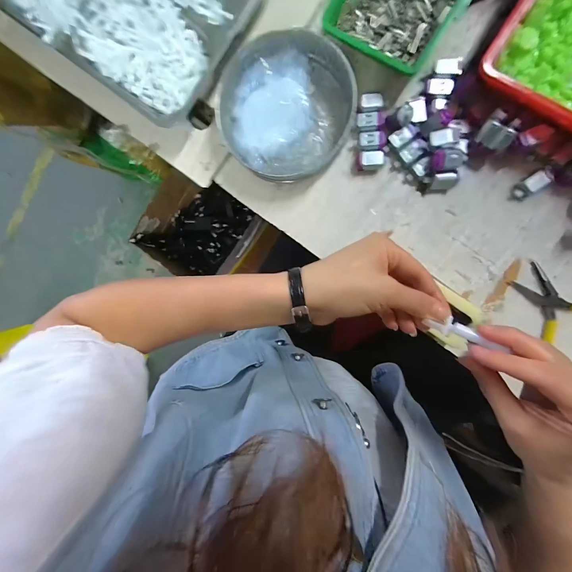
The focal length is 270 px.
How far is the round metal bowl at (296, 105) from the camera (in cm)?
29.7
